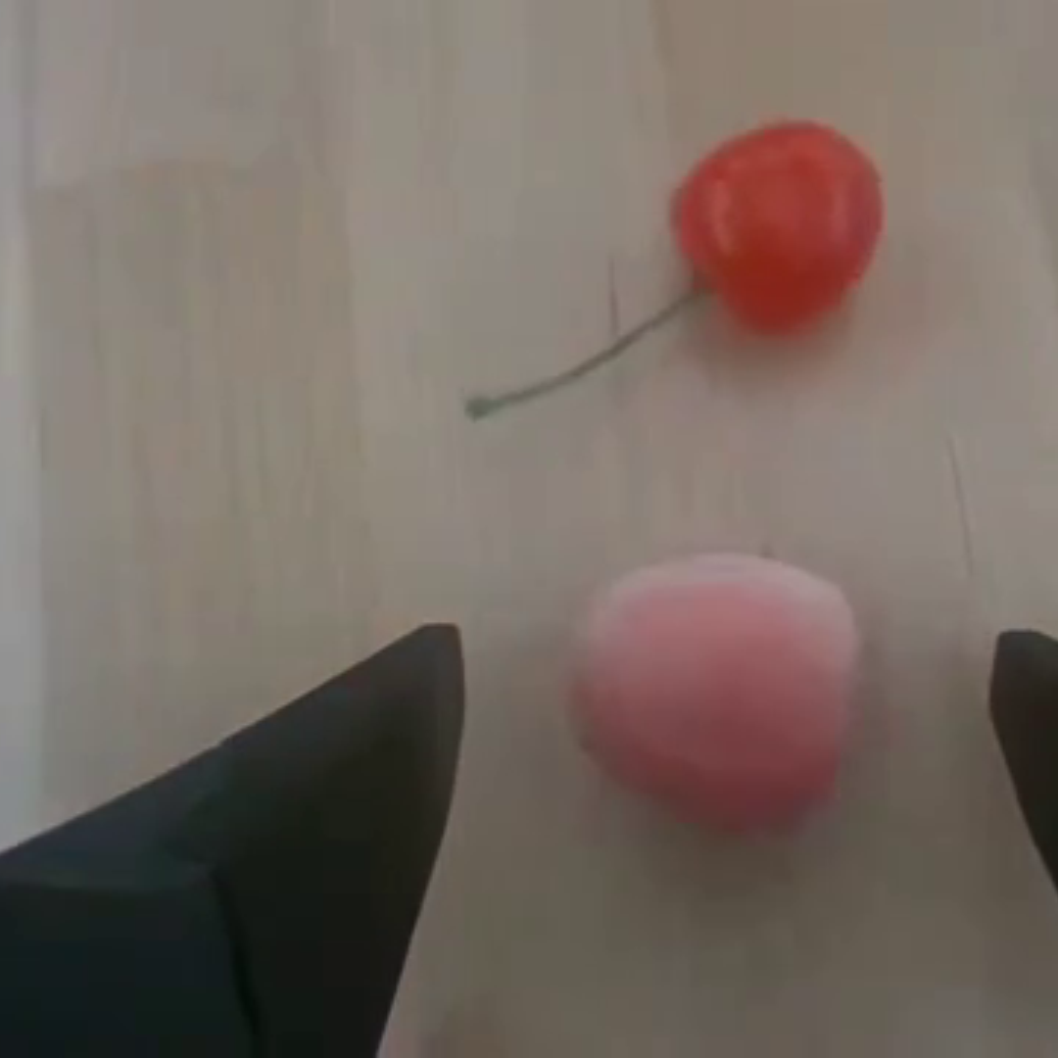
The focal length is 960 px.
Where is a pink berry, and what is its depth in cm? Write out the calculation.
Position in the image: (721, 645)
Endpoints: (577, 678), (850, 703)
Size in the image = sqrt((850 - 577)^2 + (703 - 678)^2) = 274 px
Actual size: about 3.0 cm
Distance from the camera = focal length * actual size / size in the image = 960 * 3.0 / 274 = 10.5 cm
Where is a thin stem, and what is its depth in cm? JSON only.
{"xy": [480, 407], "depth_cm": 13.0}
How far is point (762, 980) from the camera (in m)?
0.116
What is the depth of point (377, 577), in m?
0.128
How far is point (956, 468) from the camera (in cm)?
12.3
